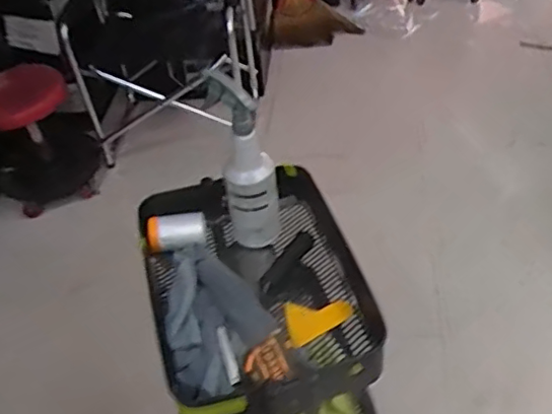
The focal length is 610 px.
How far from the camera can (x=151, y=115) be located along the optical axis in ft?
7.884

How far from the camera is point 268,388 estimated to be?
2.494ft

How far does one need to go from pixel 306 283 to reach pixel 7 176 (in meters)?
1.977

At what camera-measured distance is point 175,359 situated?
899mm

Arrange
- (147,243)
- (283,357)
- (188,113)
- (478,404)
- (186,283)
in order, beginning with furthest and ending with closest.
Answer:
(188,113) → (478,404) → (147,243) → (186,283) → (283,357)

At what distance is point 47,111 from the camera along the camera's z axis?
2.664 meters

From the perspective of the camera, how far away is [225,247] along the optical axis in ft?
3.676

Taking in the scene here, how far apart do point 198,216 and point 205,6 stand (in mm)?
1664

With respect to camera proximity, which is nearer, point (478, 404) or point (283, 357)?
point (283, 357)

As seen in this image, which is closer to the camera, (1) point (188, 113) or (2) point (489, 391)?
(2) point (489, 391)

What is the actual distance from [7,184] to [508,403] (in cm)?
219.9

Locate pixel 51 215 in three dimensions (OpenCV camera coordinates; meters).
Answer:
(-0.888, 0.034, 2.451)

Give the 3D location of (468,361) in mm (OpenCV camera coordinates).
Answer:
(595, 479, 1848)

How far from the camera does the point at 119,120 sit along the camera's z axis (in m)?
2.867

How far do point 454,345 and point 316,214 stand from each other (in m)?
0.948

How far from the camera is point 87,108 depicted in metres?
2.720

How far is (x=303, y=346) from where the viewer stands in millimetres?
911

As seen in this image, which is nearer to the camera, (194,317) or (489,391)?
(194,317)

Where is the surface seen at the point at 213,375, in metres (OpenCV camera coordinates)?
(-0.089, 0.240, 0.869)

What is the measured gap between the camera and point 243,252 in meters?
1.113

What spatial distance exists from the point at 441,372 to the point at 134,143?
162.9 centimetres

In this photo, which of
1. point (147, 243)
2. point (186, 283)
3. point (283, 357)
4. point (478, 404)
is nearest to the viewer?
point (283, 357)

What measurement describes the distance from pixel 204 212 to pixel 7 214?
1640mm
